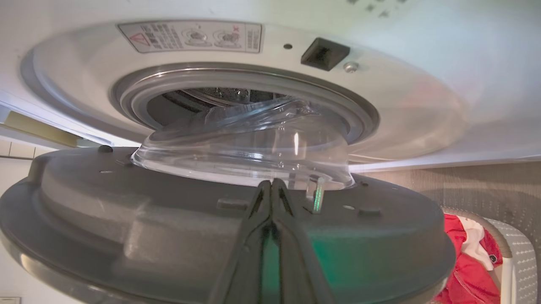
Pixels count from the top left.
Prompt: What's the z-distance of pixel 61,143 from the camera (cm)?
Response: 42.9

